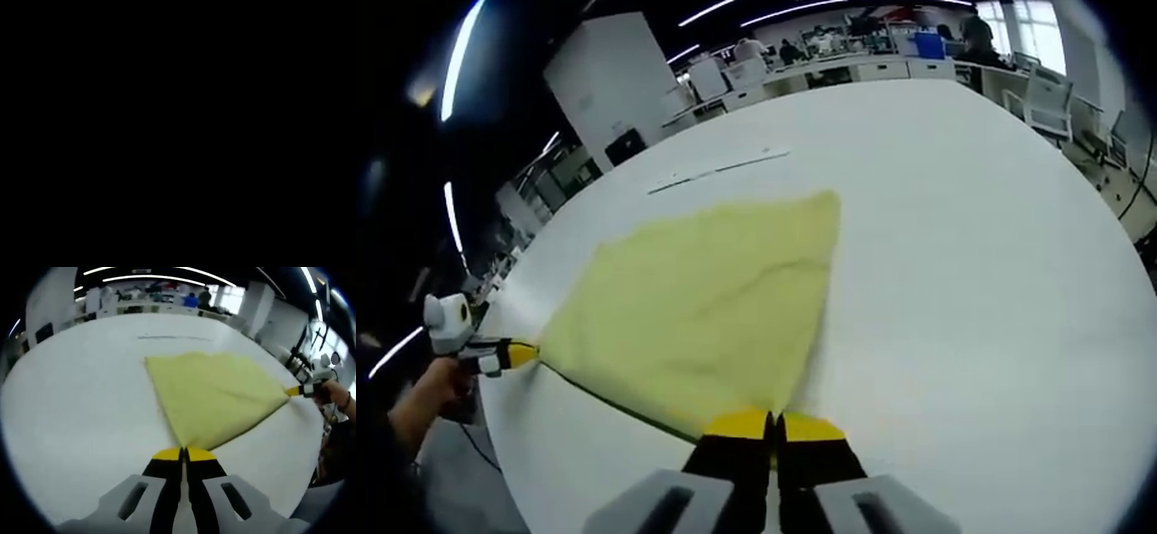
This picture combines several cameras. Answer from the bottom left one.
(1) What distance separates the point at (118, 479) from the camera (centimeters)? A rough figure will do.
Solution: 9 cm.
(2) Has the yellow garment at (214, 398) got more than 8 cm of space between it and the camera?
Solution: yes
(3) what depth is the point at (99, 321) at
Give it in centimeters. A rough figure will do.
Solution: Its depth is about 52 cm.
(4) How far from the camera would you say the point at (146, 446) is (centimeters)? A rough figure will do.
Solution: 12 cm from the camera.
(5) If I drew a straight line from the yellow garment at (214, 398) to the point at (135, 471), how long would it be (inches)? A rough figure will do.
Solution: Estimated: 6 in.
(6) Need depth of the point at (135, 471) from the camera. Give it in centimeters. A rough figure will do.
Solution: Roughly 10 cm from the viewpoint.
